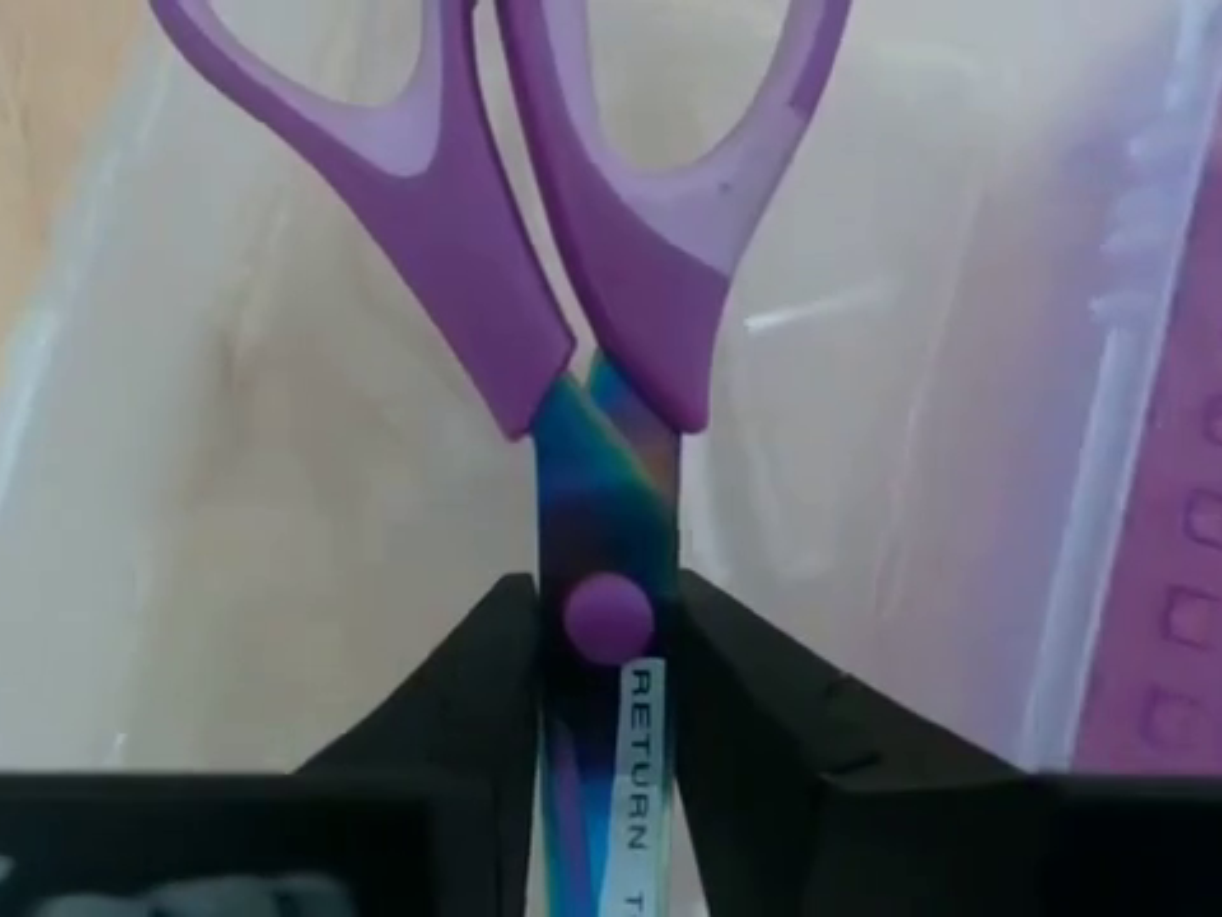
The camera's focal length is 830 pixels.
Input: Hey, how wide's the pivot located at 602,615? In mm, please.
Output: About 10 millimeters
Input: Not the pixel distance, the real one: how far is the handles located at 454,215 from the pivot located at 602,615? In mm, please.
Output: About 44 millimeters
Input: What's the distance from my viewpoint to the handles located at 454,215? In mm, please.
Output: About 84 millimeters
